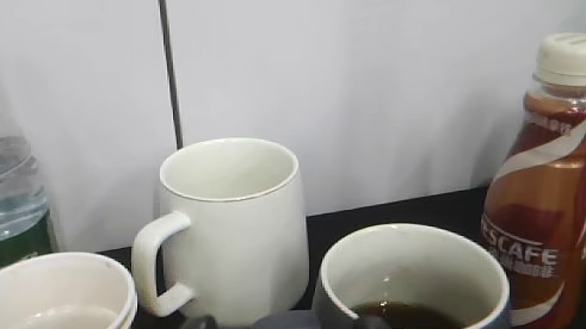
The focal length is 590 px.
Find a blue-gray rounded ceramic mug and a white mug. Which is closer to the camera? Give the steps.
Blue-gray rounded ceramic mug: pixel (412, 264), depth ~ 28.5 cm
White mug: pixel (232, 230), depth ~ 31.8 cm
Compare the depths: 28.5 < 31.8
Closer to the camera: blue-gray rounded ceramic mug
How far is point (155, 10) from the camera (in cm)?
36.6
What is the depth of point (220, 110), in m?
0.406
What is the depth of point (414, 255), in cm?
28.3
